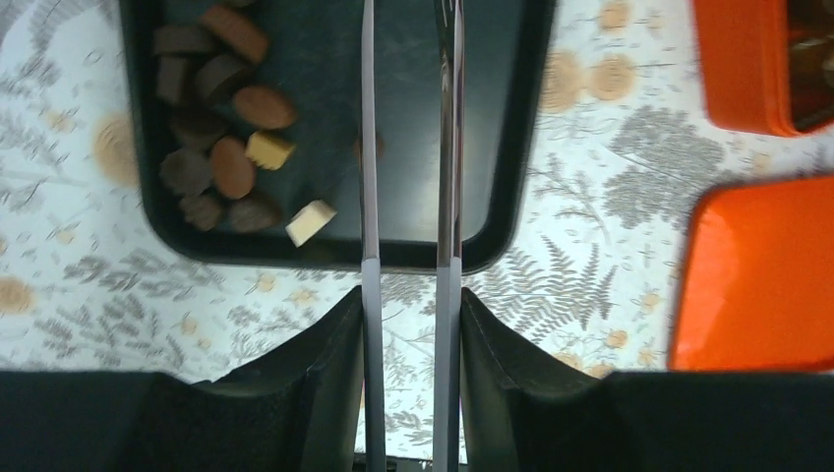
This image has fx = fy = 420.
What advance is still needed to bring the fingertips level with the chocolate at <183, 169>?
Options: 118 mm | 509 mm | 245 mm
118 mm
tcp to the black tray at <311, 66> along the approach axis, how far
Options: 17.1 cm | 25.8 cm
17.1 cm
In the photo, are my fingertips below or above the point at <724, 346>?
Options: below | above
above
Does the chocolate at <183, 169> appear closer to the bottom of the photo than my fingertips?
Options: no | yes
no
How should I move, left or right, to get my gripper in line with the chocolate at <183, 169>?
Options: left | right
left
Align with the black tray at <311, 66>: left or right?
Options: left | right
left
